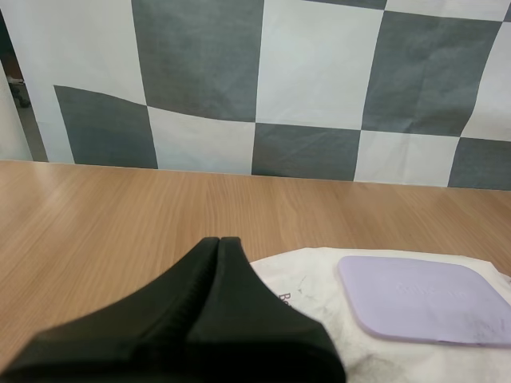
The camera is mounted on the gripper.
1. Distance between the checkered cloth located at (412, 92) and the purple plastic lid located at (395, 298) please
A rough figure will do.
349 mm.
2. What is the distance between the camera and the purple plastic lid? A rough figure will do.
187 mm.
